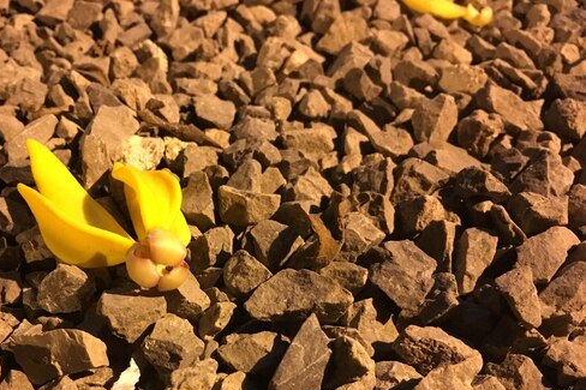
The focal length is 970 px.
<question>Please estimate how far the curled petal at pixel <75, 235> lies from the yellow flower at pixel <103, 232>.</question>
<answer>0.008 meters</answer>
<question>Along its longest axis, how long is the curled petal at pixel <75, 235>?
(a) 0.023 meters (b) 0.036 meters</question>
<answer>b</answer>
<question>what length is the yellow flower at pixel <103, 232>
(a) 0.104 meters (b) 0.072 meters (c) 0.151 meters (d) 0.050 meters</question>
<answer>d</answer>
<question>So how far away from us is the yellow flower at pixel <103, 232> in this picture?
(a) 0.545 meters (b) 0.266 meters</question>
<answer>b</answer>
